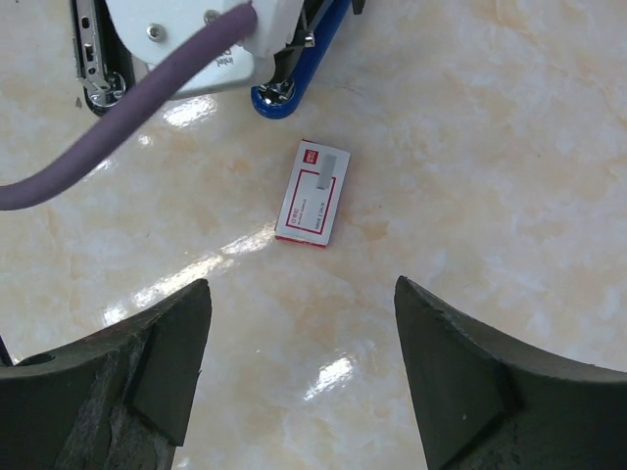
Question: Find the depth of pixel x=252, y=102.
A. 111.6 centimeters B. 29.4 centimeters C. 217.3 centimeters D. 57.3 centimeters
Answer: B. 29.4 centimeters

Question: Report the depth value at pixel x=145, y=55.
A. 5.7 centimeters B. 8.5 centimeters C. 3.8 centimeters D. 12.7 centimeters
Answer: D. 12.7 centimeters

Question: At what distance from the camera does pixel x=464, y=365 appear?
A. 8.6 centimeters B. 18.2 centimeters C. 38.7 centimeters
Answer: A. 8.6 centimeters

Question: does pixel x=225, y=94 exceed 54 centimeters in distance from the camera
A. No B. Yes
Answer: A. No

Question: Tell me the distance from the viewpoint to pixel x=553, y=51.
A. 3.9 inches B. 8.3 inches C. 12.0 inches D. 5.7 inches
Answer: C. 12.0 inches

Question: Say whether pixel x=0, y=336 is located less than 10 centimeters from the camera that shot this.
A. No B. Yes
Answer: A. No

